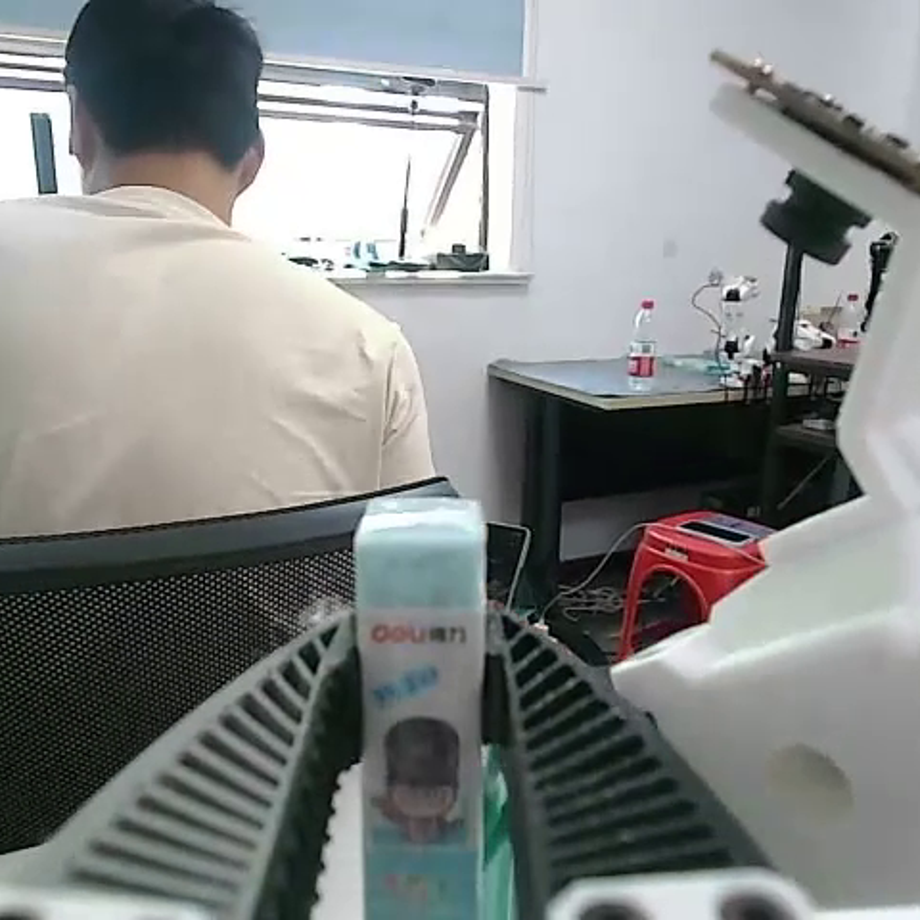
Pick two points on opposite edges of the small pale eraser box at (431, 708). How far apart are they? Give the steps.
True size ~ 1.6 cm
Endpoints: (363, 708), (480, 708)
Size in the image = 480 - 363 = 117 px
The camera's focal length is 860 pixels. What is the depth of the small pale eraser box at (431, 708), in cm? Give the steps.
Depth = focal length * true size / size in the image = 860 * 1.6 / 117 = 11.8 cm
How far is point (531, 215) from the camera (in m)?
2.50
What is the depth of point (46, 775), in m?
0.48
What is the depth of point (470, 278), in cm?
247.7
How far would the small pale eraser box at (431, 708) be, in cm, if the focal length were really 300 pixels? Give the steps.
Depth = focal length * true size / size in the image = 300 * 1.6 / 117 = 4.1 cm
